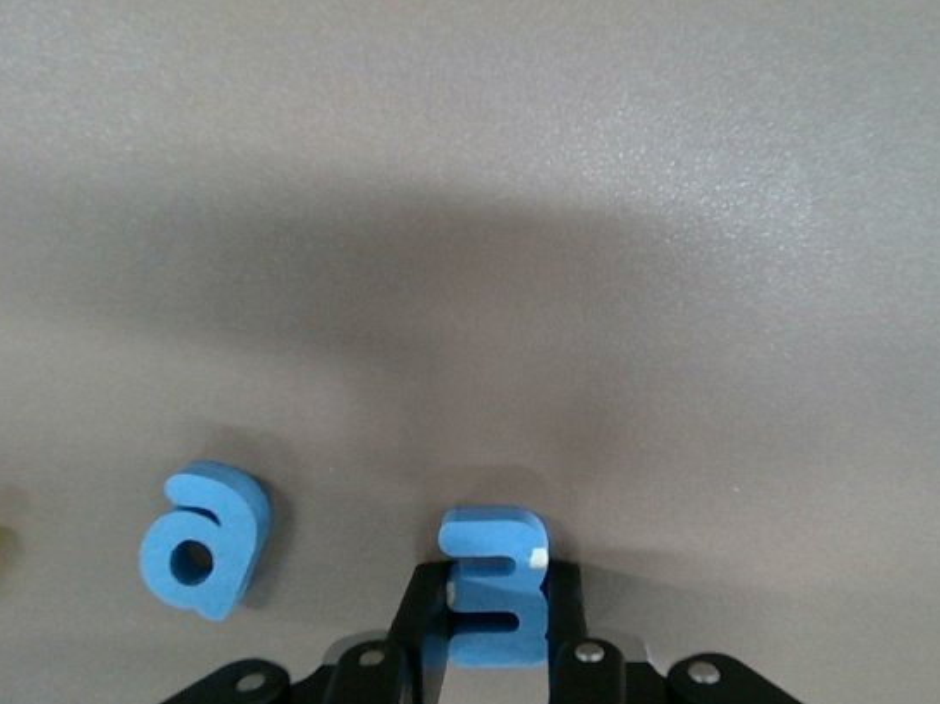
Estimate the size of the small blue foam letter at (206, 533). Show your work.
Real size ≈ 3.4 cm
Opposite edges: (179, 606), (232, 468)
Size in the image = √((232 − 179)² + (606 − 468)²) = 148 px
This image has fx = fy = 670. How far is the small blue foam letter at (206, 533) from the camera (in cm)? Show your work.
Distance from the camera = focal length × real size / size in the image = 670 × 3.4 / 148 = 15.4 cm
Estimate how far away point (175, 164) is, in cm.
13.7
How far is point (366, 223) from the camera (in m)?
0.139
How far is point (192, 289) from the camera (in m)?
0.142
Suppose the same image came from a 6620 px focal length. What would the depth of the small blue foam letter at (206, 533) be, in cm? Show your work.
Distance from the camera = focal length × real size / size in the image = 6620 × 3.4 / 148 = 152.1 cm
